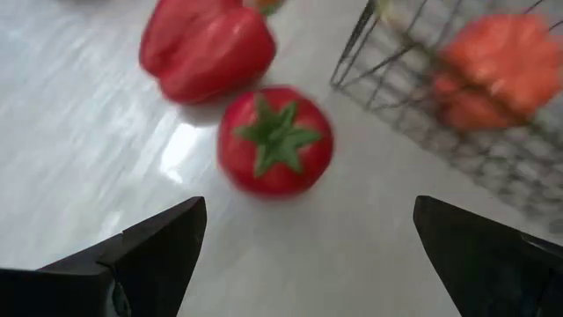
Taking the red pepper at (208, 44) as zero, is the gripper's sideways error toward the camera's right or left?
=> right
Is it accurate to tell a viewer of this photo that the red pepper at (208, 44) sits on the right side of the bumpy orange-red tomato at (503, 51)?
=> no
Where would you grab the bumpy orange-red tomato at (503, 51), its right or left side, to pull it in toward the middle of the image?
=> left
